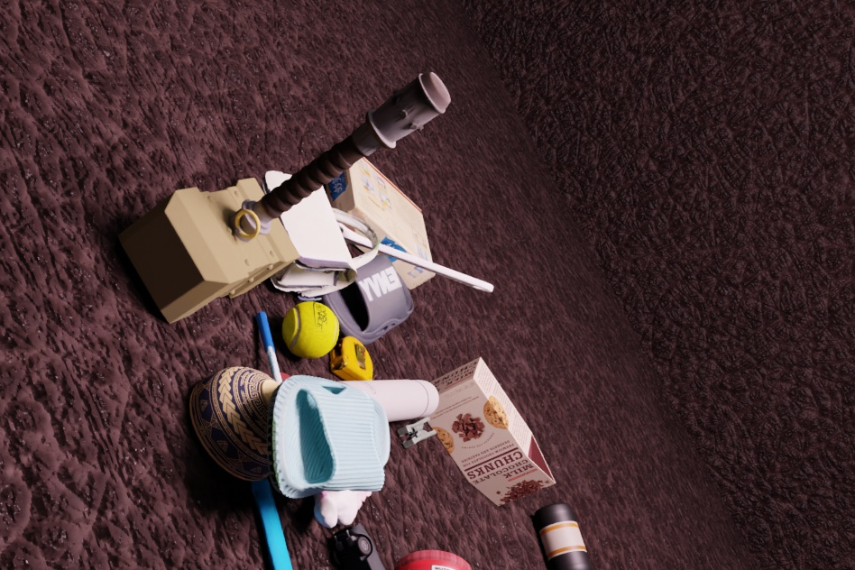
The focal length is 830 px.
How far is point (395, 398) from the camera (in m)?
1.007
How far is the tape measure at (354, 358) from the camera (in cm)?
104.3
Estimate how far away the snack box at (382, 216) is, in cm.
130.2
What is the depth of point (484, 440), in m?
1.147
